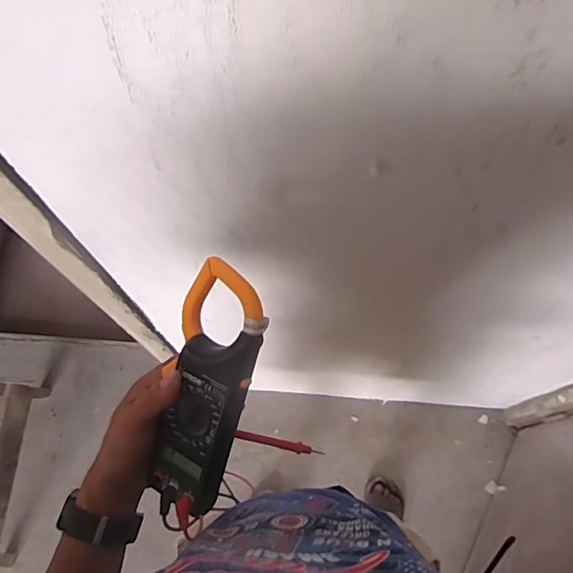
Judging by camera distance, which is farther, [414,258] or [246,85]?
[414,258]

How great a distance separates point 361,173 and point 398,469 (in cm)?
127.5

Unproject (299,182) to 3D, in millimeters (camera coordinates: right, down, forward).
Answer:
(13, -104, 492)

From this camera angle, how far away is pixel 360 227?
565mm

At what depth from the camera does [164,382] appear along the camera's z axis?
1.430 ft

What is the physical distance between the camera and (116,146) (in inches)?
18.56

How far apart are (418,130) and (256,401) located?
1264 millimetres

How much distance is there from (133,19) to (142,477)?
39.3 cm

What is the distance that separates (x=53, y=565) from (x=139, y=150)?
388 millimetres

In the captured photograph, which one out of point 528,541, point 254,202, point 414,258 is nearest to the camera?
point 254,202

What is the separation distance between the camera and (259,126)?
42.5 cm

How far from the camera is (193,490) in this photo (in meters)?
0.449

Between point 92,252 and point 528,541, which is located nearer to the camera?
point 92,252

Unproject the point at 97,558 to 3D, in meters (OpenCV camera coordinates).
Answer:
(-0.174, 0.250, 0.455)

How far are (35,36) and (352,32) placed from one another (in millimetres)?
228

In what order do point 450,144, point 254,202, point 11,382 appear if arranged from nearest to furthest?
point 450,144 → point 254,202 → point 11,382

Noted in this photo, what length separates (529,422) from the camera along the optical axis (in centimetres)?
142.6

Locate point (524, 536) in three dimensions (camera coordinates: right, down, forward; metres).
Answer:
(0.568, 0.597, 1.181)

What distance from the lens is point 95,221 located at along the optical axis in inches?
24.06

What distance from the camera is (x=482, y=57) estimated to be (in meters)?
0.343

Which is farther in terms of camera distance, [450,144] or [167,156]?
[167,156]

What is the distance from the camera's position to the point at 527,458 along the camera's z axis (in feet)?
4.404

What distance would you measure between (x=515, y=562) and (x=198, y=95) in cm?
120.7
